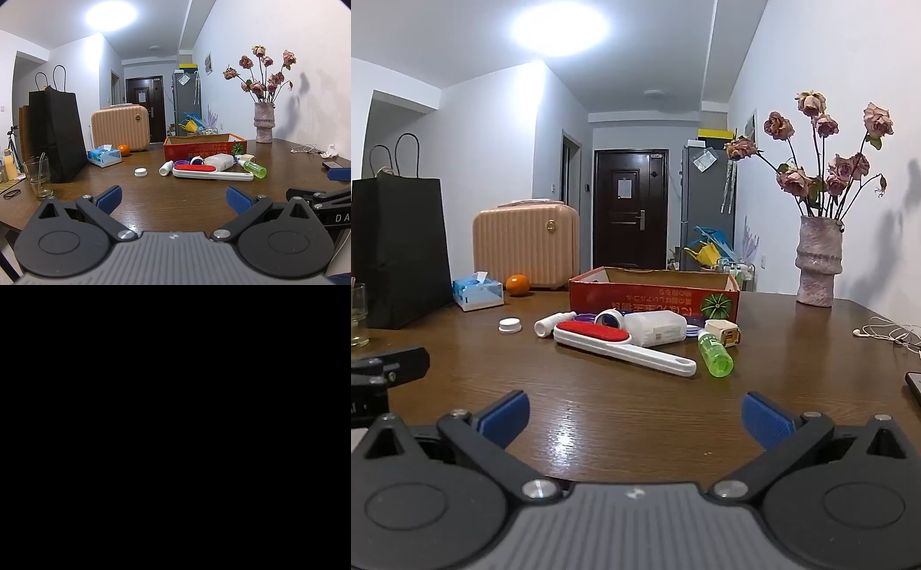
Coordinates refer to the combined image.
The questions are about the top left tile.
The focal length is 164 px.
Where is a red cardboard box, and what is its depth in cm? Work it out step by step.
Position in the image: (205, 148)
Edges: (163, 149), (247, 145)
Apparent size = √((247 - 163)² + (149 - 145)²) = 84 px
Physical size ≈ 32.4 cm
Depth = focal length × physical size / apparent size = 164 × 32.4 / 84 = 63.3 cm
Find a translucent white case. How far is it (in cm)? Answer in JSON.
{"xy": [219, 161], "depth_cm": 48.3}
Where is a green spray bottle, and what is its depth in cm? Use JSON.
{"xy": [253, 167], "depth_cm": 43.4}
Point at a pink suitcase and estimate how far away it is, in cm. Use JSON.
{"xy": [121, 129], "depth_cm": 79.4}
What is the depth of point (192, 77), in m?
3.202
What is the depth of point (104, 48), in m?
2.795
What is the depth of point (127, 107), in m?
0.795
